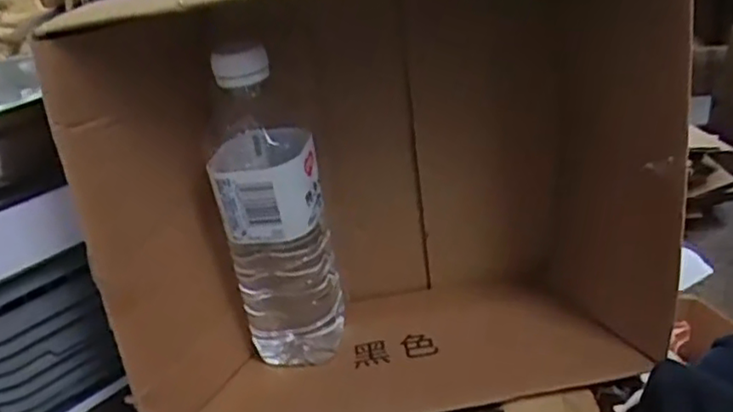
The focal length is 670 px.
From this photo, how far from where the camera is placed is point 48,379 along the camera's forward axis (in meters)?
0.439

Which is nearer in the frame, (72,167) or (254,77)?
(72,167)

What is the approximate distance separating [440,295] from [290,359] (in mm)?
121

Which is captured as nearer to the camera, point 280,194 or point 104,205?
point 104,205

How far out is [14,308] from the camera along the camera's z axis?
427mm

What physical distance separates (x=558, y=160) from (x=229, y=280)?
24.5cm

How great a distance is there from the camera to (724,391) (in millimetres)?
301

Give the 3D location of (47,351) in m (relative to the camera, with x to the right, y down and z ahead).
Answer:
(-0.206, 0.093, 0.433)

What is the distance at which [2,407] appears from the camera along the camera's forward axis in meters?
0.423

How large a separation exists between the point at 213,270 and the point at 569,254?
312 mm

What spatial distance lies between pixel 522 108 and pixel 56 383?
34.6 cm

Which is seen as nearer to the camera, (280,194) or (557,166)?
(280,194)

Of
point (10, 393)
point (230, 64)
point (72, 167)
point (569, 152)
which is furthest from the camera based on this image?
point (569, 152)

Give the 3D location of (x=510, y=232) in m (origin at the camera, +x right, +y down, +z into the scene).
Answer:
(0.117, 0.022, 0.548)

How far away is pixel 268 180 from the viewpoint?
0.384 metres

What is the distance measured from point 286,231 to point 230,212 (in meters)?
0.036

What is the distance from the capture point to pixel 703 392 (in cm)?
30.0

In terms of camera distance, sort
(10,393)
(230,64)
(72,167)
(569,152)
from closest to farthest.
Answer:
(72,167) → (230,64) → (10,393) → (569,152)

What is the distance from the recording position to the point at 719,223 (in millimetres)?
2106

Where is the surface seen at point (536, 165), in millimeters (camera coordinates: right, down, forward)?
(118, -28, 468)

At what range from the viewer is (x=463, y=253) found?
57.9cm

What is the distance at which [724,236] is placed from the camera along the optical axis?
204.7cm

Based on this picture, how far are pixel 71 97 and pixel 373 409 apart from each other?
0.248 meters
